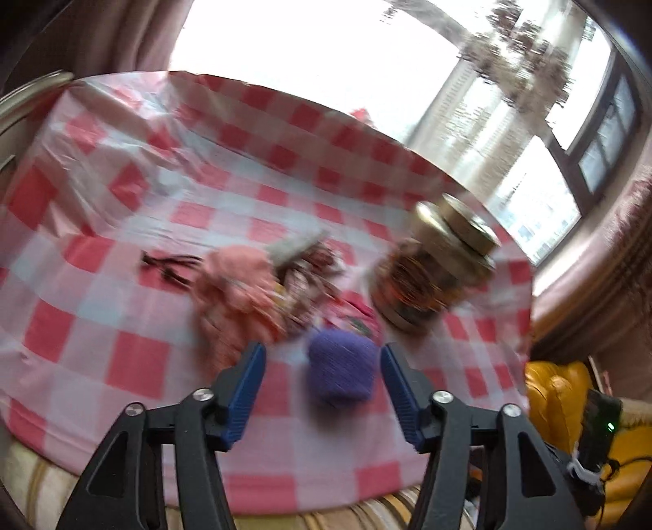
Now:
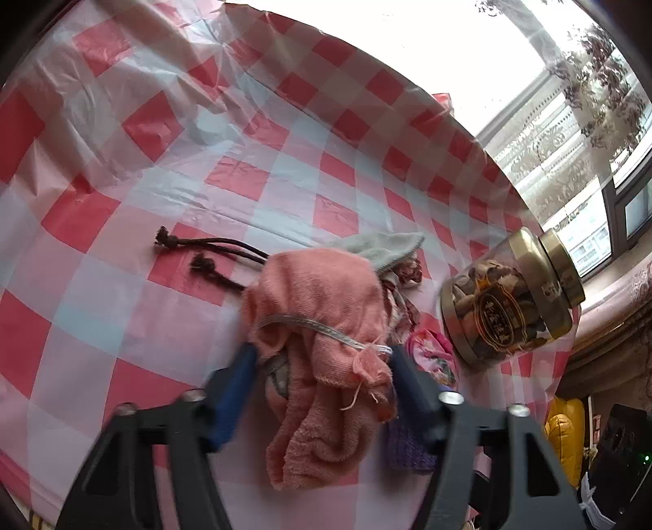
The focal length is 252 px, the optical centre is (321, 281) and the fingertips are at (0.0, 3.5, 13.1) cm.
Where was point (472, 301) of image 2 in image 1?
[387, 273]
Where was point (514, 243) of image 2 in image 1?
[411, 217]
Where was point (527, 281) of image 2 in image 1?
[422, 244]
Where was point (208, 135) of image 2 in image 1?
[169, 187]
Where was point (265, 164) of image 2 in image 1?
[212, 202]
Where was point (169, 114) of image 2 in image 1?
[138, 176]
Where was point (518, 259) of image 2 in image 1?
[413, 229]
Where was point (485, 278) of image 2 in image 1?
[396, 252]
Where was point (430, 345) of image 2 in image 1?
[346, 310]
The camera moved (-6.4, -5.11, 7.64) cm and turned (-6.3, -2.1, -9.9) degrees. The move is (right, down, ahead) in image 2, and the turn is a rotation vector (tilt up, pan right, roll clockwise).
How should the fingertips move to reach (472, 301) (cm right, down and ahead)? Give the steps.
Match in image 1: (387, 273)
Lens distortion: too large to triangulate
Depth ≈ 23.9 cm
Right of the camera ≈ 16.4 cm
Down from the camera ≈ 2.2 cm
Offset = (right, down, depth) − fingertips = (16.4, 2.2, 23.9) − (0.0, 3.5, 13.1) = (16.4, -1.3, 10.8) cm
Is that point where the fingertips would close? no
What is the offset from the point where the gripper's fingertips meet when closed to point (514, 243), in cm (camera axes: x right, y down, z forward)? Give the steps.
Match in image 1: (411, 217)
Lens distortion: too large to triangulate
Depth ≈ 20.6 cm
Right of the camera ≈ 20.4 cm
Down from the camera ≈ -4.0 cm
Offset = (right, down, depth) − fingertips = (20.4, -4.0, 20.6) − (0.0, 3.5, 13.1) = (20.4, -7.5, 7.5) cm
Is that point where the fingertips would close? no
